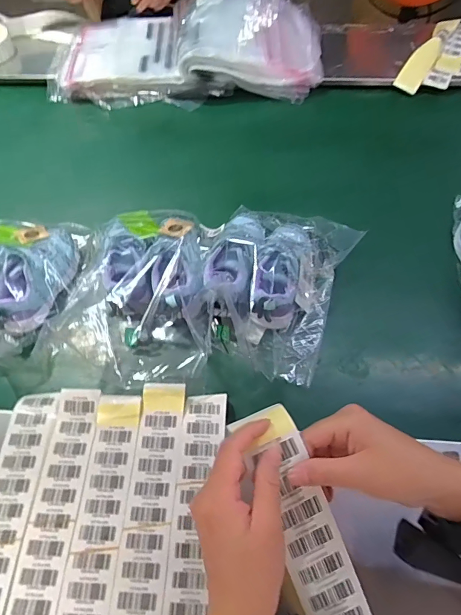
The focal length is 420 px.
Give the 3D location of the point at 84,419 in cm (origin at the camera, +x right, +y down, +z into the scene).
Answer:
(-17.7, 13.6, 51.0)

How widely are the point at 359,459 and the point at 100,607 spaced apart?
0.965 feet

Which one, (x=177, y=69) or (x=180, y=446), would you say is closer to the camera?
(x=180, y=446)

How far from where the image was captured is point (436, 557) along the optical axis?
346 millimetres

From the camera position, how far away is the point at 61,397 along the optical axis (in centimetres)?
52.2

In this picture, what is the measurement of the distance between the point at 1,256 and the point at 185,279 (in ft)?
0.851

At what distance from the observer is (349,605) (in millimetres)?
348

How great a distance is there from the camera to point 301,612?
0.340 metres

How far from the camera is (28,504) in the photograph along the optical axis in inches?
18.03

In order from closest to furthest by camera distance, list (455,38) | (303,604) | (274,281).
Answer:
(303,604), (274,281), (455,38)

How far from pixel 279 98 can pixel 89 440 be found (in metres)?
0.721

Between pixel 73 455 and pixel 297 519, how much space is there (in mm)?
278

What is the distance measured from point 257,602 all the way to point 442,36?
1019 millimetres

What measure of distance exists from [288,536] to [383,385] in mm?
279

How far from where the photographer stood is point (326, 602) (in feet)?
1.136

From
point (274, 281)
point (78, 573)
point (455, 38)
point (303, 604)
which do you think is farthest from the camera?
point (455, 38)

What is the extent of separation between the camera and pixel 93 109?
890 mm

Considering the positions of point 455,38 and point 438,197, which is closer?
point 438,197

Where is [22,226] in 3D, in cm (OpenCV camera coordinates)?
(-33.2, -12.8, 66.9)

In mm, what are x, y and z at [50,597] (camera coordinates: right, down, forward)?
(-177, 284, 412)

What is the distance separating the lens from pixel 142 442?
492 millimetres

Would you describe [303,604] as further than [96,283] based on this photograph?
No

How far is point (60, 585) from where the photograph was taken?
0.417 meters
